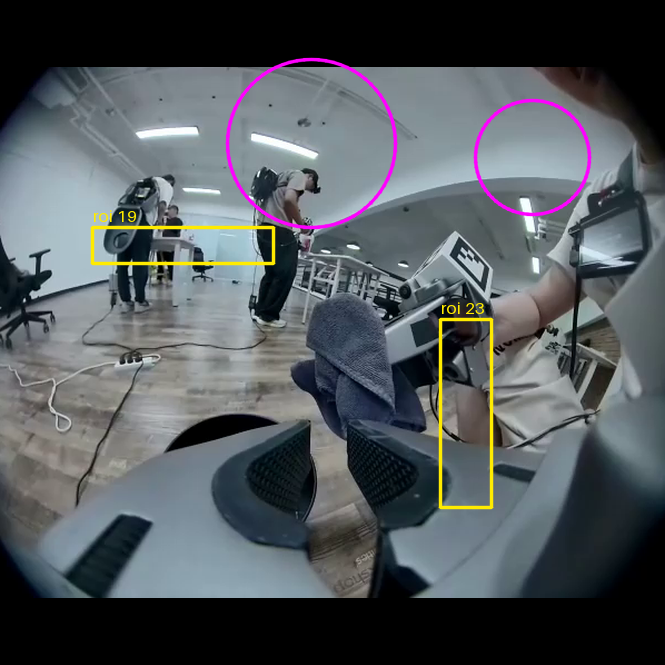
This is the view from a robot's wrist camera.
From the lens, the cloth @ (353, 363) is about 112 millimetres away.
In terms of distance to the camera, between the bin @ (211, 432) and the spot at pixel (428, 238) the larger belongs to the spot at pixel (428, 238).
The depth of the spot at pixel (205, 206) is 3346 millimetres.
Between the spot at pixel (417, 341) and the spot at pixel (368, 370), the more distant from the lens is the spot at pixel (417, 341).
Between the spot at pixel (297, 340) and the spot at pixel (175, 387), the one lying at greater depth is the spot at pixel (297, 340).
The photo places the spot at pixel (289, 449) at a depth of 79 millimetres.
